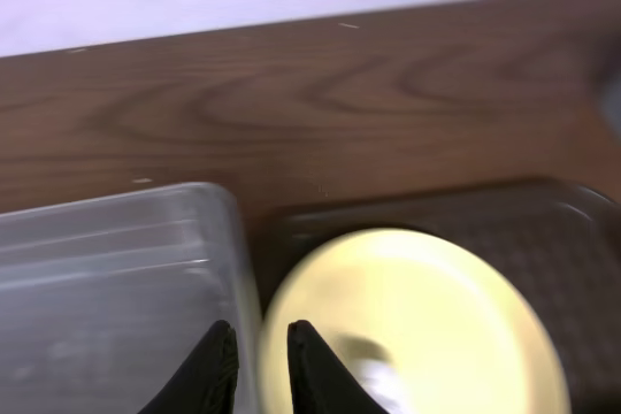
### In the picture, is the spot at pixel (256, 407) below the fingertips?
Yes.

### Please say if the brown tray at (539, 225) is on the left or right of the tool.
Right, as far as I can tell.

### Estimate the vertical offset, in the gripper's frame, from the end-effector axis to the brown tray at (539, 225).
Move 0.072 meters down.

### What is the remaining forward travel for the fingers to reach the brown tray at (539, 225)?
About 0.190 meters along the axis.

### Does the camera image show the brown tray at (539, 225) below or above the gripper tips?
In the camera image, the brown tray at (539, 225) is above the gripper tips.

